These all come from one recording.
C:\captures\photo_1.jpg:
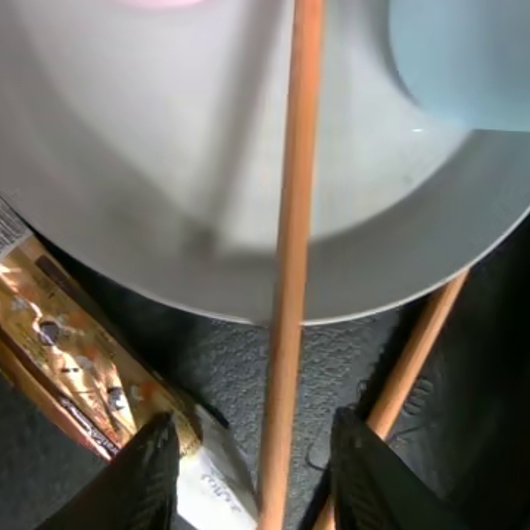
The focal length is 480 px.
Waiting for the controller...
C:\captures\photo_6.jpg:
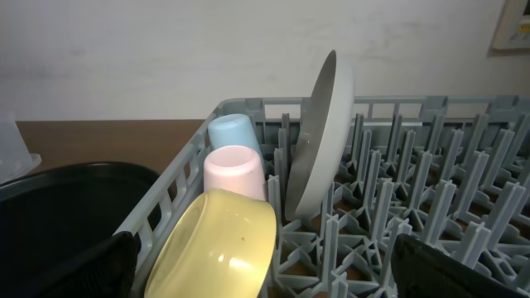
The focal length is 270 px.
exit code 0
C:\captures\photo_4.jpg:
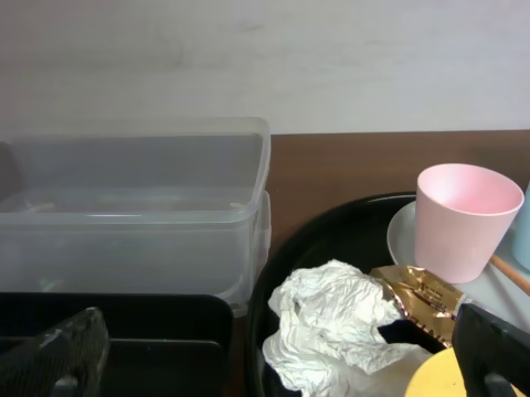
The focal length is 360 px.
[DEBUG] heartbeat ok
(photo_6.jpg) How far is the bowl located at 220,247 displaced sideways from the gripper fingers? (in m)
Estimate: 0.026m to the left.

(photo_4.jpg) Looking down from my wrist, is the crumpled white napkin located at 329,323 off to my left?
No.

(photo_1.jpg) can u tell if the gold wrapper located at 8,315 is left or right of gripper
Left.

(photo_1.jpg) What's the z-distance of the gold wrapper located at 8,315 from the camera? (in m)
About 0.099m.

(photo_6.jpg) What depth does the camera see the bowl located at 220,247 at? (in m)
Roughly 0.162m from the viewpoint.

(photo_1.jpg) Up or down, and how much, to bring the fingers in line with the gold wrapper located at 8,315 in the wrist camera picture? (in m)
Moving 0.019m up aligns it.

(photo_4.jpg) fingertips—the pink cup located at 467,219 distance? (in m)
Looks like 0.218m.

